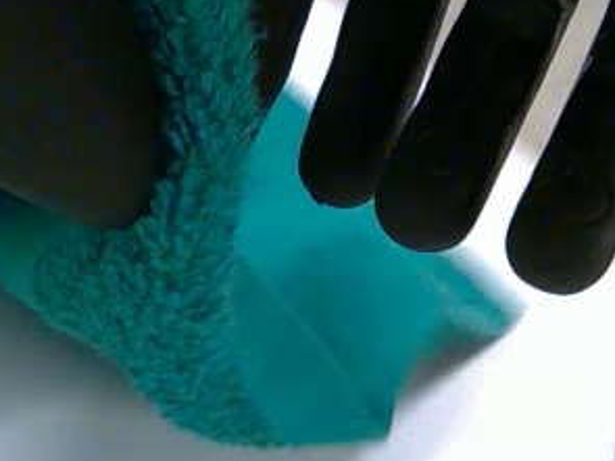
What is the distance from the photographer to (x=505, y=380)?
1.110ft

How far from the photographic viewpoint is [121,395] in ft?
0.720

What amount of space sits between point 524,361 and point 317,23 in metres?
0.317

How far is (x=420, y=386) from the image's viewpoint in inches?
11.84

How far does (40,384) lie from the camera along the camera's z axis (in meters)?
0.209

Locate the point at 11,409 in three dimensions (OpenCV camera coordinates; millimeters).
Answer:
(-72, 44, 198)

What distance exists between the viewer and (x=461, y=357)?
0.333 m

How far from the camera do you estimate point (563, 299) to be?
0.445 m

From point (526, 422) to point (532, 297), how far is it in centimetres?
11.1

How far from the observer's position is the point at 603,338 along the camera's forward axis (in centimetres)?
43.1

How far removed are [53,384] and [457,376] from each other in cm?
16.7

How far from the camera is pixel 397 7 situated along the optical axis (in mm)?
137

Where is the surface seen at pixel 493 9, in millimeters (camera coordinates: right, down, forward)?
(29, -34, 128)

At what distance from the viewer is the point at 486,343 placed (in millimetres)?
354

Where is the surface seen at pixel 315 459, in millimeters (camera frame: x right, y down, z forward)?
(2, 68, 241)
